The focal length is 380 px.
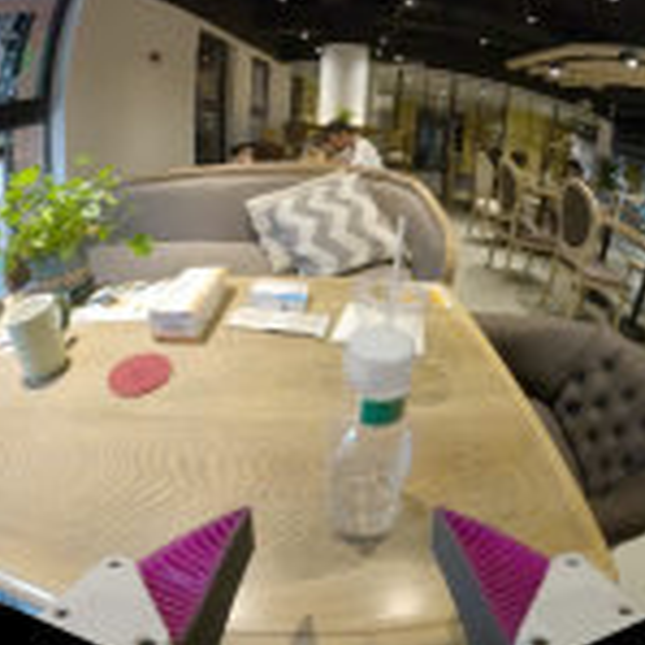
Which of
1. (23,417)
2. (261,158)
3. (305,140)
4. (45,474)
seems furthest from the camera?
(305,140)

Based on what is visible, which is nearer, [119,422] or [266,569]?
[266,569]

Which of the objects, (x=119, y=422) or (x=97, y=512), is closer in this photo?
(x=97, y=512)

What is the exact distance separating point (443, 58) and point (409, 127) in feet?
4.629

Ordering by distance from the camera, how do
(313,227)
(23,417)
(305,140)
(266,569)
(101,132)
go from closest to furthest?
(266,569), (23,417), (313,227), (101,132), (305,140)

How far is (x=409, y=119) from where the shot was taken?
17.549 ft

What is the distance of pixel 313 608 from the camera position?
0.208 m

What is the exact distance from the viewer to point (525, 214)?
265.2cm

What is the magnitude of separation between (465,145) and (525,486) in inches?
248.81

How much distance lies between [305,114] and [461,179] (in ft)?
9.201

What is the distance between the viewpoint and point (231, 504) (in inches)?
11.32

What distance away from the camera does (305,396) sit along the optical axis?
0.418 metres

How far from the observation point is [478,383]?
1.479 ft

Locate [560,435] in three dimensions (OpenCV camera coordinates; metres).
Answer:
(0.551, 0.245, 0.722)

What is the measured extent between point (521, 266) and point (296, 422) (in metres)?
3.492

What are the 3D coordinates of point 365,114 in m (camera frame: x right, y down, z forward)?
(0.566, -2.997, 4.794)

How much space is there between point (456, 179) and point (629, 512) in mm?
6102

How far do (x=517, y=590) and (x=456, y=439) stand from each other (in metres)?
0.304

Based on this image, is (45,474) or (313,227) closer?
(45,474)

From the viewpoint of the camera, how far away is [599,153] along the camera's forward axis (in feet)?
15.265

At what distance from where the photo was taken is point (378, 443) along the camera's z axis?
8.86 inches

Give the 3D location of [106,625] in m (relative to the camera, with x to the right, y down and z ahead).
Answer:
(-0.055, 0.070, 0.056)

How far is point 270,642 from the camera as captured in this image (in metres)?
0.181
